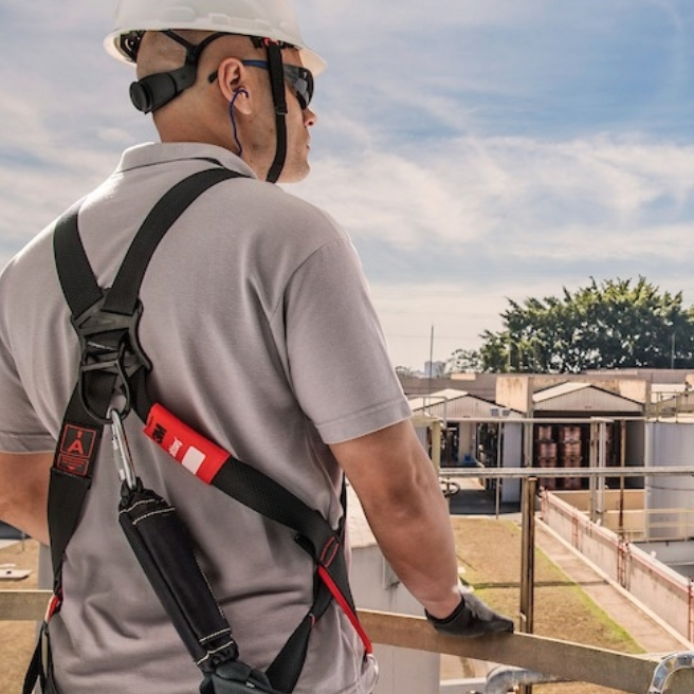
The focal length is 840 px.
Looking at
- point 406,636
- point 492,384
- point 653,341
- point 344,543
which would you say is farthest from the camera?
point 653,341

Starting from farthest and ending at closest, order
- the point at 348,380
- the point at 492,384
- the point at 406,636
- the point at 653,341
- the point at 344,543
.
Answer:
the point at 653,341
the point at 492,384
the point at 406,636
the point at 344,543
the point at 348,380

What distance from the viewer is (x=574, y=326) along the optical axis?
215 ft

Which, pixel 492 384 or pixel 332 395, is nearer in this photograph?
pixel 332 395

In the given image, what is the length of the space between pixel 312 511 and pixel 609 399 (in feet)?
97.7

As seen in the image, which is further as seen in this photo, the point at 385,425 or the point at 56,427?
the point at 56,427

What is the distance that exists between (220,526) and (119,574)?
18 centimetres

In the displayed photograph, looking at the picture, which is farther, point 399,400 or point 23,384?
point 23,384

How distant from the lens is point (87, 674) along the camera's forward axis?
1.30m

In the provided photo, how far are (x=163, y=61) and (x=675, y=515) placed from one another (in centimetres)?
2366

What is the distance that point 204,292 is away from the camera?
3.82ft

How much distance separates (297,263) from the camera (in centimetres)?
116

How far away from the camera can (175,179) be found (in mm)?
1275

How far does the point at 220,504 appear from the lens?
1.25 meters

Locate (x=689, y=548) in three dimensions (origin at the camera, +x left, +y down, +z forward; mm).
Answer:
(-9044, 5317, 22230)

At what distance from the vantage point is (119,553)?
1289mm

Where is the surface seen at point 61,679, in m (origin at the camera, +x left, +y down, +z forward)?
(0.45, 0.52, 1.34)

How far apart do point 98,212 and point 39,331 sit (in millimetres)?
213

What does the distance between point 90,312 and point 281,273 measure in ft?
0.99

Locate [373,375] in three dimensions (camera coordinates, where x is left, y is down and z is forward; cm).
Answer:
(-4, 4, 118)

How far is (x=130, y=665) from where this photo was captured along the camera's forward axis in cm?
127

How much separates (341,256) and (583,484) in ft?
101

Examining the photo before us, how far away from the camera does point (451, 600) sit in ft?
4.93
